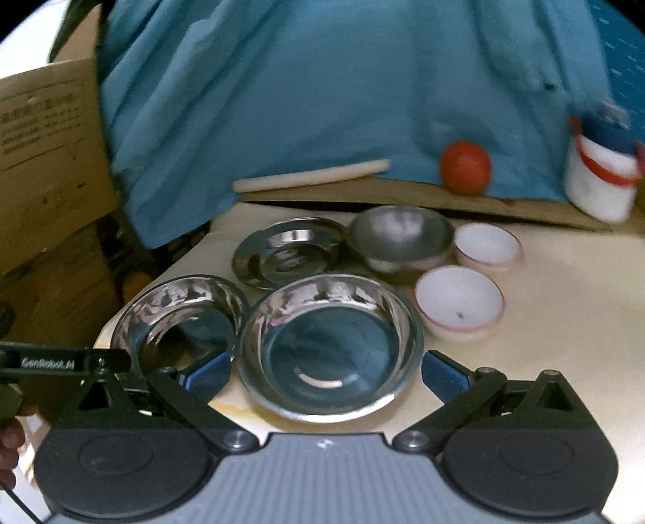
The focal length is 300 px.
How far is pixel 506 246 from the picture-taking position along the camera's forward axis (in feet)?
1.086

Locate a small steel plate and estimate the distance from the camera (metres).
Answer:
(290, 254), 0.415 metres

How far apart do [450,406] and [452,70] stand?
38.3 cm

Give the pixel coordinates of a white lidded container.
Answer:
(601, 181)

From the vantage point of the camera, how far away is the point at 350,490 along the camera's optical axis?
0.041 meters

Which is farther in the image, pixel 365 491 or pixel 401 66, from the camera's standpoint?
pixel 401 66

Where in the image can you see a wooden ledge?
(403, 194)

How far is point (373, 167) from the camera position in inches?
16.40

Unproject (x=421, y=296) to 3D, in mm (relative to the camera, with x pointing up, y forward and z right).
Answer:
(-20, 278, 89)

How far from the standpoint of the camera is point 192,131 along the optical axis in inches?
11.94

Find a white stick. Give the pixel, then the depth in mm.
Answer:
(311, 175), 417 mm

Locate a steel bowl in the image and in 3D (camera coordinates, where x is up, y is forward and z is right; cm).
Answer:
(403, 236), at (4.8, 35.9, 9.3)

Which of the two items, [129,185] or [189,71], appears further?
[129,185]

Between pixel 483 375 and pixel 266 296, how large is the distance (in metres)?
0.249

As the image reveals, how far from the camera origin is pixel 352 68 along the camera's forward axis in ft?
1.144

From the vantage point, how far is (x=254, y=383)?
230 millimetres

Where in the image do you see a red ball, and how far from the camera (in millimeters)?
[466,161], 325 millimeters

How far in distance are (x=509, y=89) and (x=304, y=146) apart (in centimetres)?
31.6

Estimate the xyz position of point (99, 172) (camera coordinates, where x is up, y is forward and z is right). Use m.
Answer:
(0.116, 0.249, -0.256)

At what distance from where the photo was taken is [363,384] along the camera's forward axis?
23.5 centimetres

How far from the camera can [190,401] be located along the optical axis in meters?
0.068

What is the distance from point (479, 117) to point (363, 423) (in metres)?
0.382

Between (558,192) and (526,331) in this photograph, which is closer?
(526,331)
